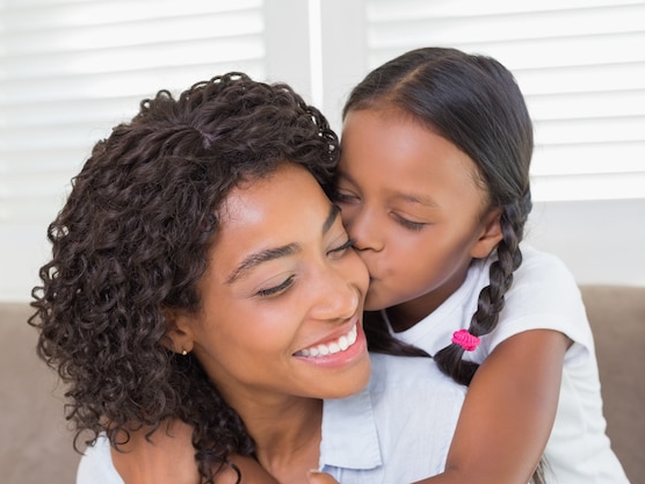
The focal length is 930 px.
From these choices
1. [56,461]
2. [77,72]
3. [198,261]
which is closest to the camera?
[198,261]

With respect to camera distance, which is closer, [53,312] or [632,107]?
[53,312]

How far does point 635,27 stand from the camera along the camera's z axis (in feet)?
7.83

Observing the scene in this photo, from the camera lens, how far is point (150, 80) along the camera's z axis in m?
2.77

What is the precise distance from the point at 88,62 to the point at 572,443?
186cm

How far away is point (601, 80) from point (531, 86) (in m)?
0.18

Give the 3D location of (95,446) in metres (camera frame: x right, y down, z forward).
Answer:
(-0.38, 0.34, 1.55)

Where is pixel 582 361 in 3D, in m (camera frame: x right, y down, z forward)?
(0.48, 0.22, 1.70)

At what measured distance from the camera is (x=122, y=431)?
1.47m

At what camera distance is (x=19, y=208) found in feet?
9.62

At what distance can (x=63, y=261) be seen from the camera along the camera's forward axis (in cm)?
136

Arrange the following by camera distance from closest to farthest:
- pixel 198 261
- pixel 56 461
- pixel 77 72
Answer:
pixel 198 261, pixel 56 461, pixel 77 72

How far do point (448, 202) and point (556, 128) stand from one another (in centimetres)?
105

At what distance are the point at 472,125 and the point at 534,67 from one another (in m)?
1.00

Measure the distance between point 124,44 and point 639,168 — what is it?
1.51 m

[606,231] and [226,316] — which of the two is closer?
[226,316]

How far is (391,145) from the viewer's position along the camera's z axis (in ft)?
4.91

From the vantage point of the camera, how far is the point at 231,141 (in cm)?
132

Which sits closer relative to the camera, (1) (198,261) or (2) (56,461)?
(1) (198,261)

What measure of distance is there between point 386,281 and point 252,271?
31 cm

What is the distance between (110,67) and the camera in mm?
2792

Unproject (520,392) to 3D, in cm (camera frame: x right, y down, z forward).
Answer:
(31, 24, 148)

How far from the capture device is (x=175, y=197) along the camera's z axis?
127 cm
